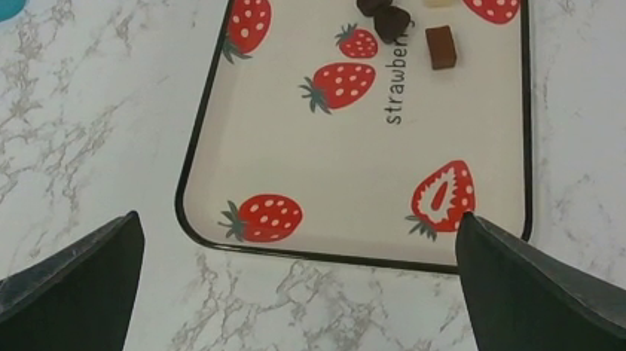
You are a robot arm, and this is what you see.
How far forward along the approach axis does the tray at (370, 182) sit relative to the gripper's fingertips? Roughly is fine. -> roughly 0.19 metres
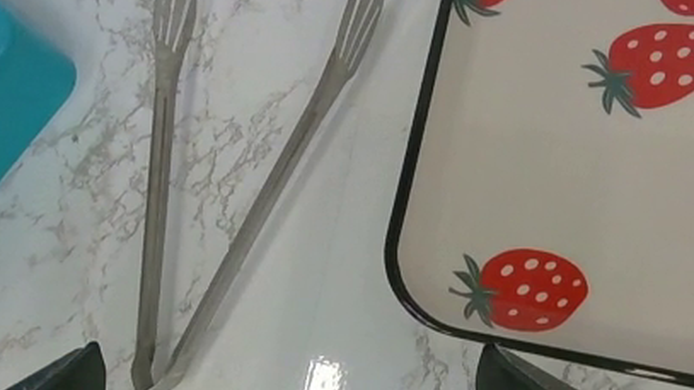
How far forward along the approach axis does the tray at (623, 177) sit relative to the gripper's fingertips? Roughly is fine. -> roughly 0.17 metres
